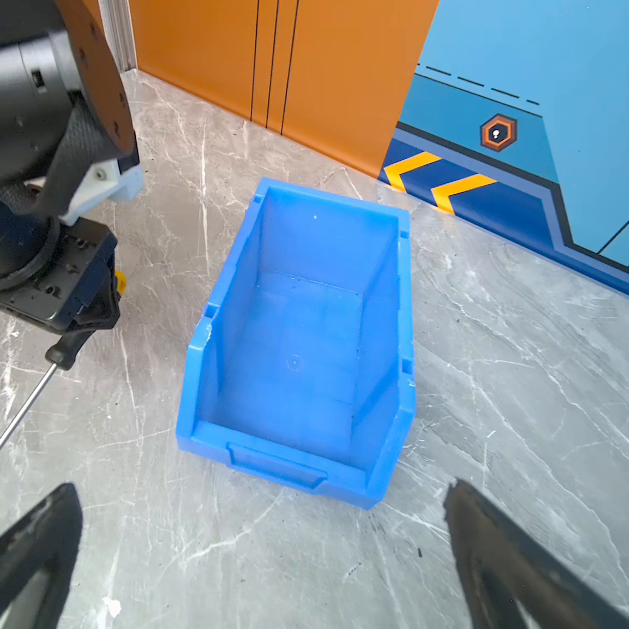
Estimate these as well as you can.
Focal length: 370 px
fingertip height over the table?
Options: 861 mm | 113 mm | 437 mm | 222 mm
222 mm
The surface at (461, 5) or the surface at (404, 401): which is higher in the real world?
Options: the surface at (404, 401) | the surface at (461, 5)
the surface at (461, 5)
